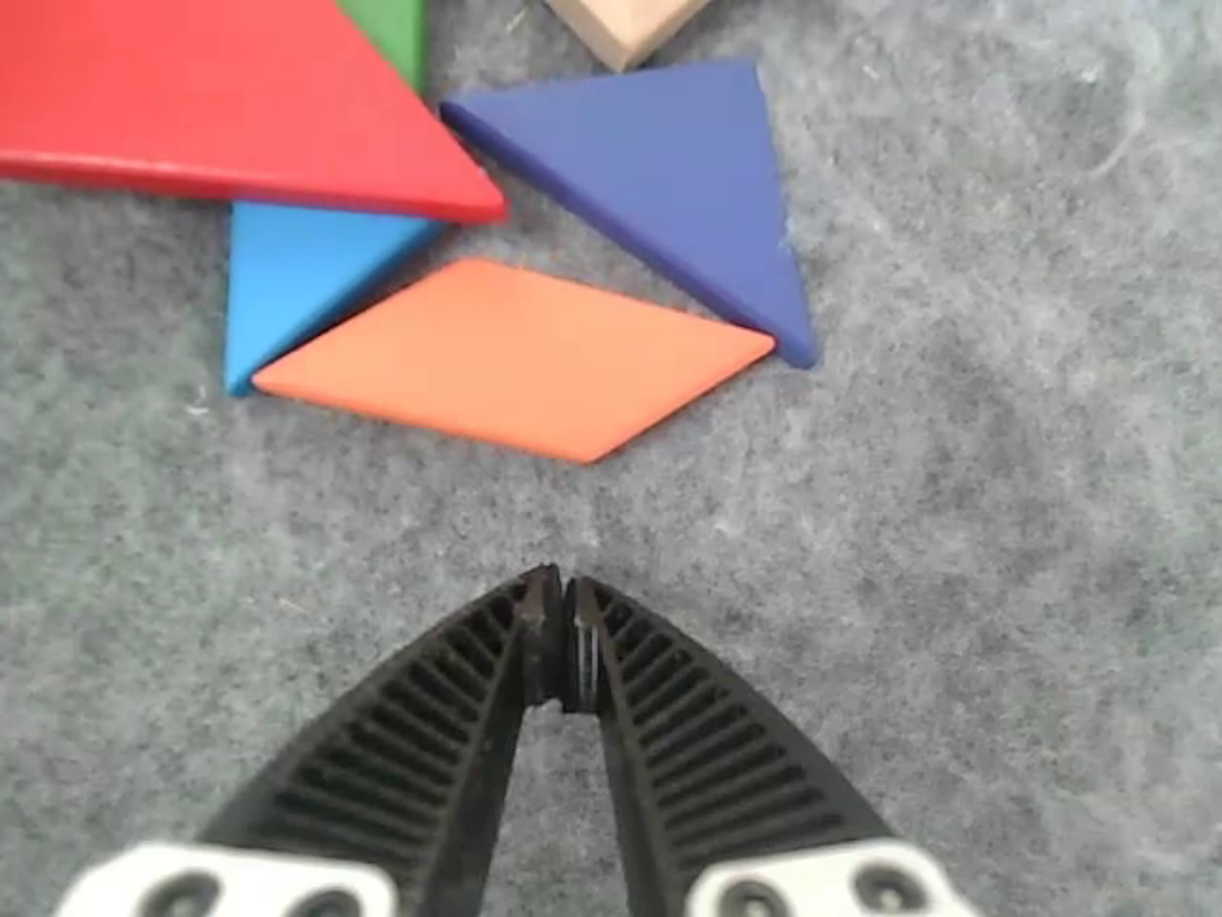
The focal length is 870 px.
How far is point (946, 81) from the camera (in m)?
0.153
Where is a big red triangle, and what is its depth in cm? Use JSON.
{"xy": [212, 106], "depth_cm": 11.7}
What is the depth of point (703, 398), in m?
0.142
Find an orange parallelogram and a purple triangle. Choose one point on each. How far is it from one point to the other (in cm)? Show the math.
Orange parallelogram: pixel (506, 362), depth ≈ 12.8 cm
Purple triangle: pixel (659, 172), depth ≈ 13.4 cm
Gap in the image plane ≈ 3.7 cm
Depth gap = 13.4 - 12.8 = 0.6 cm
Total distance = √(gap in the image plane² + depth gap²) = √(3.7² + 0.6²) = 3.7 cm
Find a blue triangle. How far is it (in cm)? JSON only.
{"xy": [296, 268], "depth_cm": 12.4}
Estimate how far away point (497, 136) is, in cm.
12.9
